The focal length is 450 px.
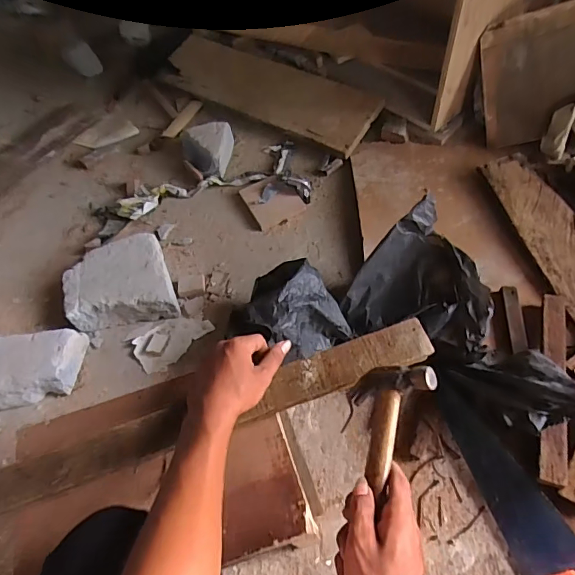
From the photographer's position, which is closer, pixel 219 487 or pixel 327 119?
pixel 219 487

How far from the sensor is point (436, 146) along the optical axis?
106.2 centimetres

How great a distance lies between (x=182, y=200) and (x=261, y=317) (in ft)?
1.579

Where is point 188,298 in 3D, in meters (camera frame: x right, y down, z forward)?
(-0.197, 0.021, 0.892)

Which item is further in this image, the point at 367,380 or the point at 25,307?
the point at 25,307

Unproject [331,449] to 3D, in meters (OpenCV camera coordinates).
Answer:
(0.072, 0.264, 0.729)

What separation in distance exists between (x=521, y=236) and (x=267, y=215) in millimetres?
525

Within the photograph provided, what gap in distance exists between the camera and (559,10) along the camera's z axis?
898 millimetres

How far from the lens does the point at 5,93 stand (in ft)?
5.822

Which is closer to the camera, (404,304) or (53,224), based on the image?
(404,304)

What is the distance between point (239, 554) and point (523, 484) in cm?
44.6

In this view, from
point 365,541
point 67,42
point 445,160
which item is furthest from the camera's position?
point 67,42

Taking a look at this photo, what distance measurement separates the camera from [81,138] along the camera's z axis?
1235mm

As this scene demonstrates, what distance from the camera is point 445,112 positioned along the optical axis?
3.395 ft

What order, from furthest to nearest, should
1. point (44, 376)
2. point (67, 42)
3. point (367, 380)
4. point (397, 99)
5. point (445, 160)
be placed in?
point (67, 42), point (397, 99), point (445, 160), point (44, 376), point (367, 380)

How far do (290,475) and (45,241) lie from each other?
81.1cm

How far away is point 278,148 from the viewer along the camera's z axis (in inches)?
44.34

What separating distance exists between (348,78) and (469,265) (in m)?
0.761

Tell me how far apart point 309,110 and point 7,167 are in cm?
79.1

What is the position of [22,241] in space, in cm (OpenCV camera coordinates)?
(-60.2, -10.6, 101.6)

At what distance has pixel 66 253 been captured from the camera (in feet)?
3.263

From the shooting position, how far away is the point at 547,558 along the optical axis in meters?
0.646

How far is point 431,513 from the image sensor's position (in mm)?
666
